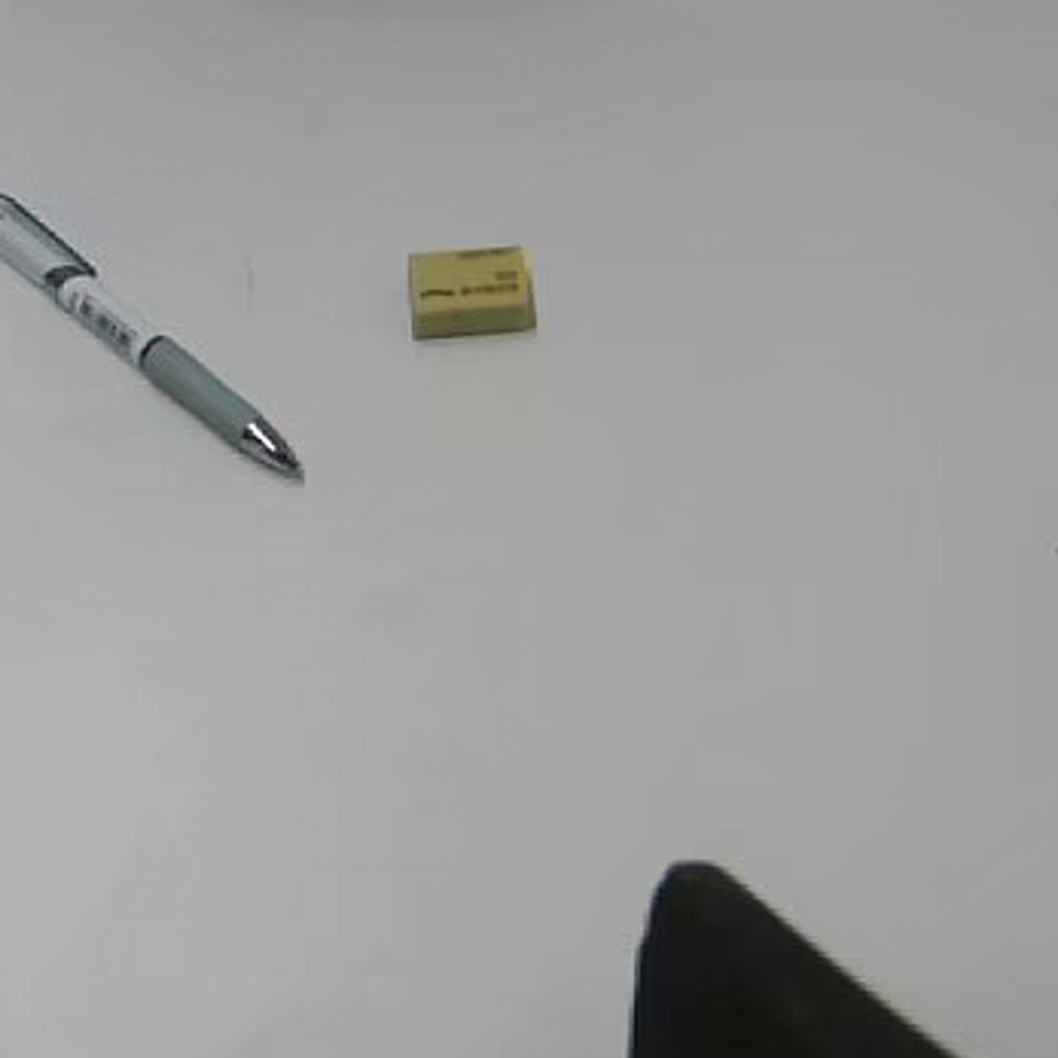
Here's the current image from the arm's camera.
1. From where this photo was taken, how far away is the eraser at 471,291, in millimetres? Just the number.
405
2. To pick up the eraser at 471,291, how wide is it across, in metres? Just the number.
0.023
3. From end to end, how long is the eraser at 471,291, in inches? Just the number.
1.3
